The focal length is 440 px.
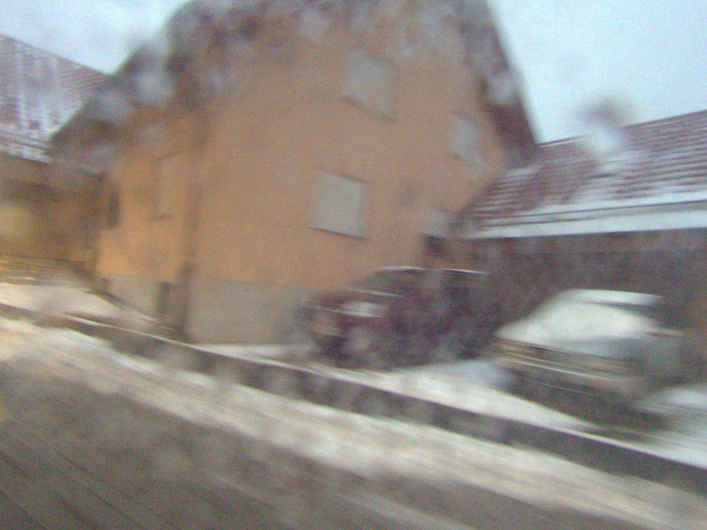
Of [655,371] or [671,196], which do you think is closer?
[655,371]

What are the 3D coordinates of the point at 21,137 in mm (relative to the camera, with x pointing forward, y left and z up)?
(11134, 8124, 2997)

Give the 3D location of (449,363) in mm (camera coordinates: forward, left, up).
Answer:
(7706, -1721, -1690)

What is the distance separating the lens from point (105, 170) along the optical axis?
39.7 ft

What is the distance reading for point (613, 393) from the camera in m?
5.02

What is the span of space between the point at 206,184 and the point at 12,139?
698 cm

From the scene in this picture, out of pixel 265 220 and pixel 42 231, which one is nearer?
pixel 265 220

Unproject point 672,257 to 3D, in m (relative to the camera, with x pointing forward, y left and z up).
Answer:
(8.51, -6.39, 0.14)

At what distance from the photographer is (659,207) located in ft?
26.4

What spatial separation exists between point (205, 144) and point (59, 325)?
3.62 m

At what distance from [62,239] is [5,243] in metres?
1.33

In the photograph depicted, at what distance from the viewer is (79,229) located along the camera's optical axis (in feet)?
43.9

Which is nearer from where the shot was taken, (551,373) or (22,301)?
(551,373)

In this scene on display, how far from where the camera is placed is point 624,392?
5088 mm

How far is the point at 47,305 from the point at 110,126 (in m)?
5.74

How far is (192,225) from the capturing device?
24.4ft

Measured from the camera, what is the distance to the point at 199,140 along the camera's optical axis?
300 inches

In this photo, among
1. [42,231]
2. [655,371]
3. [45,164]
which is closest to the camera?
[655,371]

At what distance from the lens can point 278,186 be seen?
8077mm

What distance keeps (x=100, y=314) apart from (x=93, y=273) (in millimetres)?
4239

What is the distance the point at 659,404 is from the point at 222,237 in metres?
7.01

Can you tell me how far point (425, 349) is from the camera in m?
7.16

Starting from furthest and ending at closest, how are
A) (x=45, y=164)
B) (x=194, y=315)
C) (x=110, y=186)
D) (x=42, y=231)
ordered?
(x=42, y=231), (x=110, y=186), (x=45, y=164), (x=194, y=315)
